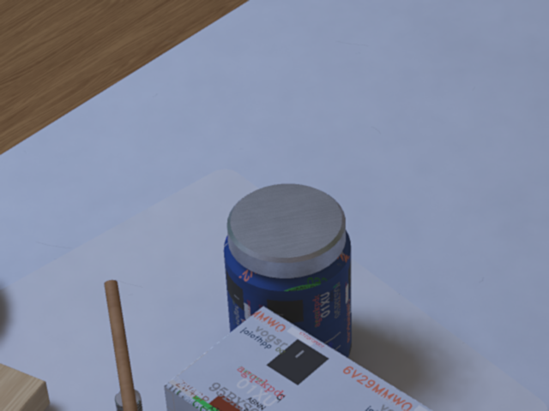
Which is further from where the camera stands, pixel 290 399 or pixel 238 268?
pixel 238 268

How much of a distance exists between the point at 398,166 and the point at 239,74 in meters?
0.151

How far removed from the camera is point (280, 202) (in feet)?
2.831

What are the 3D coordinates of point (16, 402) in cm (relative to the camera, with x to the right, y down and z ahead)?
(-14.2, 10.9, 87.0)

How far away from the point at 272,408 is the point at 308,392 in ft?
0.068

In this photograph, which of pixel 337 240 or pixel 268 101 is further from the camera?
pixel 268 101

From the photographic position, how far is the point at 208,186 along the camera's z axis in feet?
3.390

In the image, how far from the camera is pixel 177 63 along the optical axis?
3.734 ft

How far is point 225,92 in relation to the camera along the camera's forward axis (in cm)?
111.0

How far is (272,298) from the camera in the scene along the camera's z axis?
0.844 m

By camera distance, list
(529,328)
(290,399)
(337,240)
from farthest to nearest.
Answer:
(529,328) → (337,240) → (290,399)

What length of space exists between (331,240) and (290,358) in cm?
7.0

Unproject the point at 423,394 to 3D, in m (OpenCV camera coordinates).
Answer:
(0.084, 0.107, 0.889)

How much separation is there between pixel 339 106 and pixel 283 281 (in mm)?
279

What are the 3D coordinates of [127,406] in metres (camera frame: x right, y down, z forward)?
(-0.060, 0.082, 0.639)

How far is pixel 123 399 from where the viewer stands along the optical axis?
0.641m

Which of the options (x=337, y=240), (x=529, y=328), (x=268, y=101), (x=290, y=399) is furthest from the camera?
(x=268, y=101)

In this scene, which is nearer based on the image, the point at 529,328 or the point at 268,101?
the point at 529,328

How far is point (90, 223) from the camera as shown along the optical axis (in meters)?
1.010

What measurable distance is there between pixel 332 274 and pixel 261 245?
42mm

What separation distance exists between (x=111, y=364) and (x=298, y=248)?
151 millimetres

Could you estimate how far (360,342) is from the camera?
0.922 m

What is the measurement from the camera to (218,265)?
0.976 m
